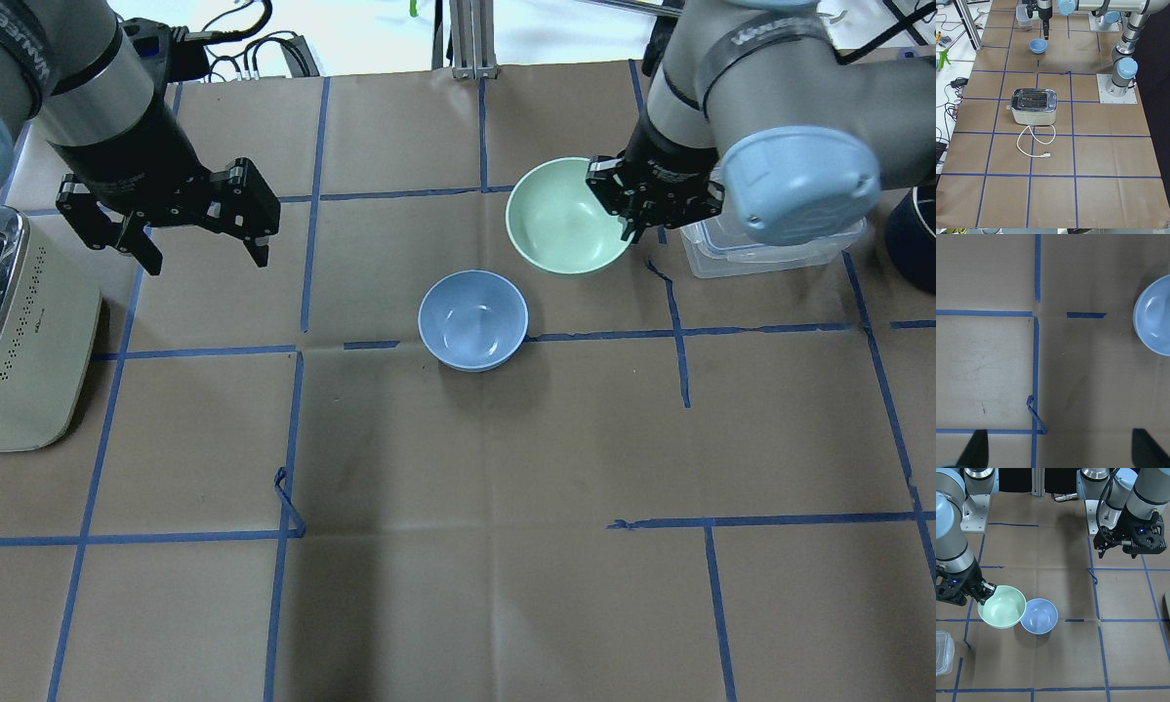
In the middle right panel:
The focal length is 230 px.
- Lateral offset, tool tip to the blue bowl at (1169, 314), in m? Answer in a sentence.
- Taken left-right from the claw, the blue bowl at (1169, 314) is located 0.222 m right.
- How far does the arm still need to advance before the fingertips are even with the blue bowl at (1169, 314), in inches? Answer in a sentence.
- Measured along the approach axis, the fingertips are short of the blue bowl at (1169, 314) by 11.2 in.
